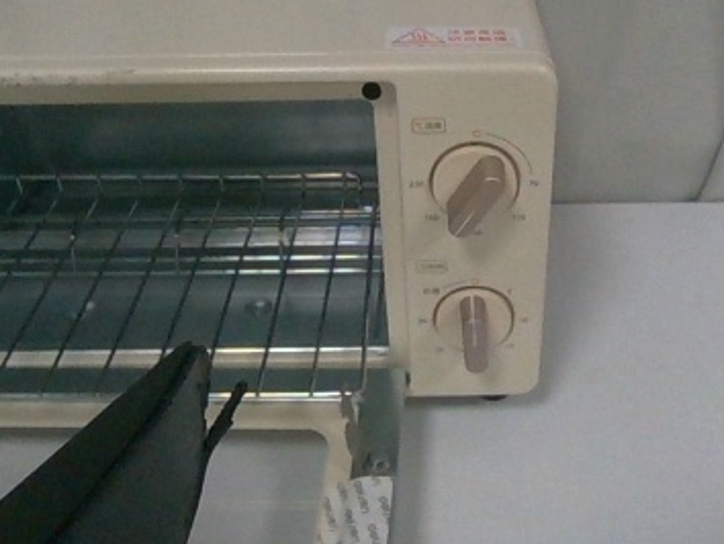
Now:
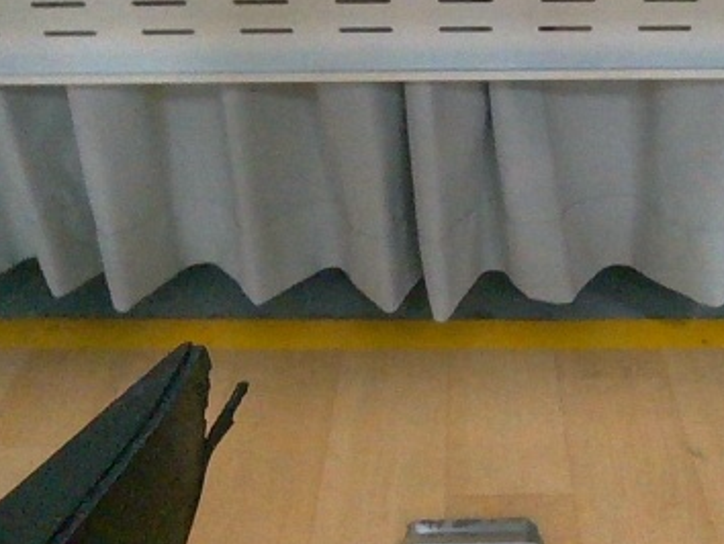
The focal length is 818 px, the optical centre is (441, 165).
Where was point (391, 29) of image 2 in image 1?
hidden
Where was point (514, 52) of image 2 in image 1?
hidden
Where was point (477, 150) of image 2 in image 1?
hidden
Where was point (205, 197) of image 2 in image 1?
hidden
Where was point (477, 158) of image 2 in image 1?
hidden
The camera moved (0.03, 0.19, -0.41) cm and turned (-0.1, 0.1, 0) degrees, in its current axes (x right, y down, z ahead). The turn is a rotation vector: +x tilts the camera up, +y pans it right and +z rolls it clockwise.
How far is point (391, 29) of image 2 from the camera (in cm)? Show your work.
Same point in image 1: hidden, so can't triangulate
Depth by eye ≈ 74.3 cm
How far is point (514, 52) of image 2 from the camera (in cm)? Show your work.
Same point in image 1: hidden, so can't triangulate
Depth by eye ≈ 75.7 cm
